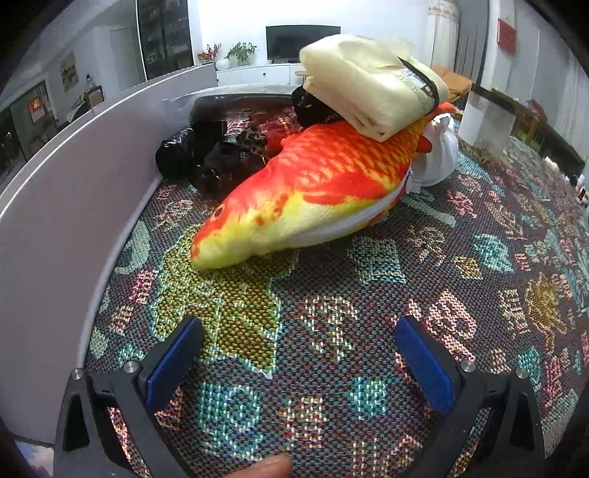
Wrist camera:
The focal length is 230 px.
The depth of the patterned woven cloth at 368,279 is 13 cm.
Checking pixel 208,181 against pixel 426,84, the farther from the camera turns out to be pixel 208,181.
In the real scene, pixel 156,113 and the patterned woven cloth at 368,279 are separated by 24 cm, point to point.
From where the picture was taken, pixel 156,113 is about 16 cm away.
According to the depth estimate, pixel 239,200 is 12 cm from the camera.
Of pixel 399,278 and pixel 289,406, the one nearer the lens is pixel 289,406.
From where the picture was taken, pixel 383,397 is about 9 cm away.
